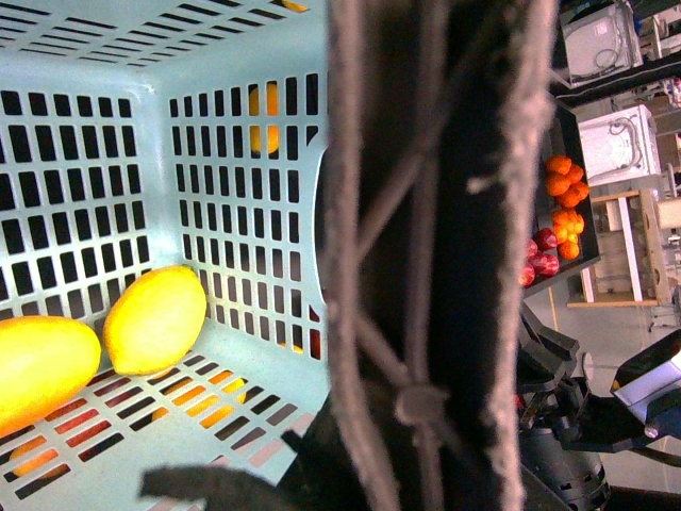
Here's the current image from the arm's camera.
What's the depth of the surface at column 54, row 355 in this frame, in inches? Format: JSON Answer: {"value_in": 9.8}
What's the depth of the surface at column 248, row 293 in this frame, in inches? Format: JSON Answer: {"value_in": 12.7}
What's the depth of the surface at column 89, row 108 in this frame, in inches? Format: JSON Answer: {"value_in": 11.2}
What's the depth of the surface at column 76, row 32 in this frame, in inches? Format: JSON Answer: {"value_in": 8.6}
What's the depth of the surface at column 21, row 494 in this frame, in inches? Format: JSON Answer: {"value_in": 8.5}
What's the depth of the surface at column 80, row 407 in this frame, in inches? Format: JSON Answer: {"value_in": 10.9}
